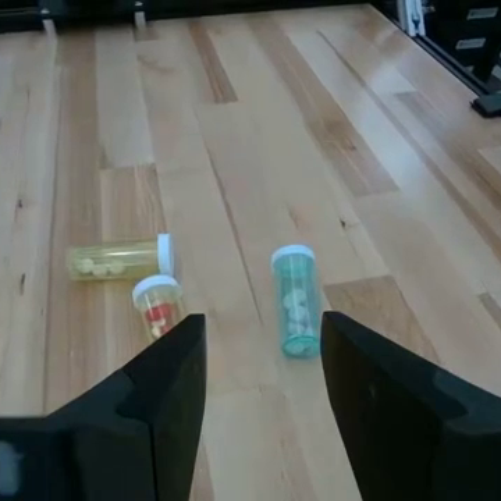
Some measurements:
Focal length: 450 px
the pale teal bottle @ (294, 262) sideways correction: right by 28 mm
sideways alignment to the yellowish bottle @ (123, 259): left by 75 mm
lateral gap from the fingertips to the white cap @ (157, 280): left by 49 mm
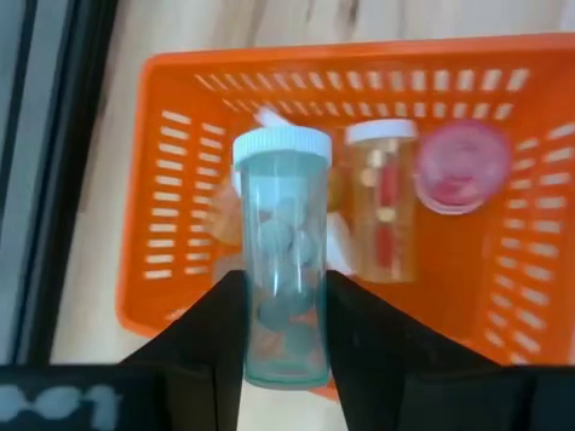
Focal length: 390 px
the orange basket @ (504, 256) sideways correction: right by 81 mm
